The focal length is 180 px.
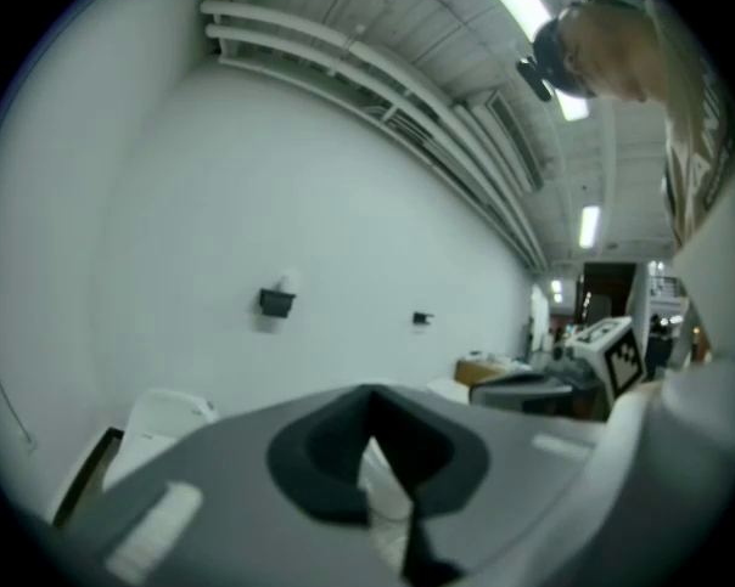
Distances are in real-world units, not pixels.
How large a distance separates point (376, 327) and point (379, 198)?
0.941 metres

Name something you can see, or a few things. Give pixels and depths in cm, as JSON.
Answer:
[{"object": "small black holder", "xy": [276, 302], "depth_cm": 85.4}]

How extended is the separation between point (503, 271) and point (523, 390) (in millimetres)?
3167

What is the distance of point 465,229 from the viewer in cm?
187.0

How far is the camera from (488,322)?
89.99 inches

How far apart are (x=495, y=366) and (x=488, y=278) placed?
1.165 meters

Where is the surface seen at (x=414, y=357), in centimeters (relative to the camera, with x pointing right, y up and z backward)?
(40.5, -56.0, -151.2)

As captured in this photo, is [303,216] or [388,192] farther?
[388,192]

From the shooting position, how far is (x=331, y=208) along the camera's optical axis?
1.074m

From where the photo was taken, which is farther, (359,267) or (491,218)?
(491,218)

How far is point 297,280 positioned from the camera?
0.993 meters

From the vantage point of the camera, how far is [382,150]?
4.113 feet

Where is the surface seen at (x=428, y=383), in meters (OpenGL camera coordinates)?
(0.564, -0.832, -1.542)

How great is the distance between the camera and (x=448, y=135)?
1143mm

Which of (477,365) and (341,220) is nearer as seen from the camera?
(341,220)

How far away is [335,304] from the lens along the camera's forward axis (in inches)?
44.01

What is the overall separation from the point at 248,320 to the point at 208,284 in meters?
0.273

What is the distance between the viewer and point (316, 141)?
3.233 ft
